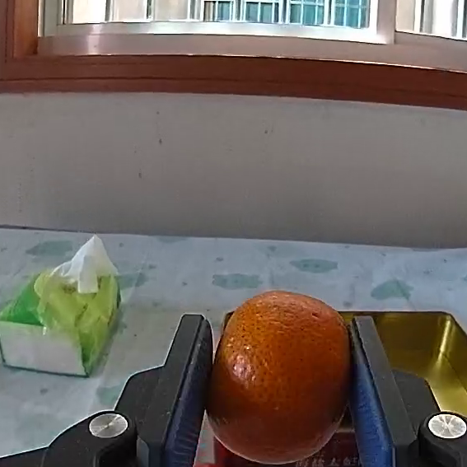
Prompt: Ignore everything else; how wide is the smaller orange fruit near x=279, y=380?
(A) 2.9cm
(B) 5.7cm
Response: A

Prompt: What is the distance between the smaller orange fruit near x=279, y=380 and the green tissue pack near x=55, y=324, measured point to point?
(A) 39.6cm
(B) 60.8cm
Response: A

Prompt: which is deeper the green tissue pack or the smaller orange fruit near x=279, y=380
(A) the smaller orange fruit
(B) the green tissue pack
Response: B

